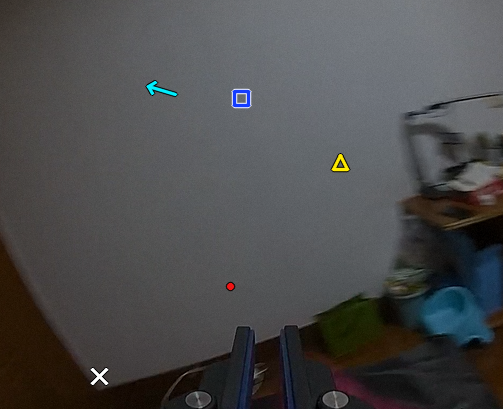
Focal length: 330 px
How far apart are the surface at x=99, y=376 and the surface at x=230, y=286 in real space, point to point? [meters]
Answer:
I'd say 1.08 m.
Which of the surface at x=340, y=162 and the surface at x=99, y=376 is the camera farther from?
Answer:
The surface at x=99, y=376 is the farther one.
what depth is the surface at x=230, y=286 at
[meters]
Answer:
Somewhere near 1.60 m.
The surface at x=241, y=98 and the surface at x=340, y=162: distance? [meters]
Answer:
They're about 0.53 m apart.
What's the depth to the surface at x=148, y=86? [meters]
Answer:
Roughly 1.39 m.
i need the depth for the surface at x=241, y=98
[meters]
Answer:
1.41 m.
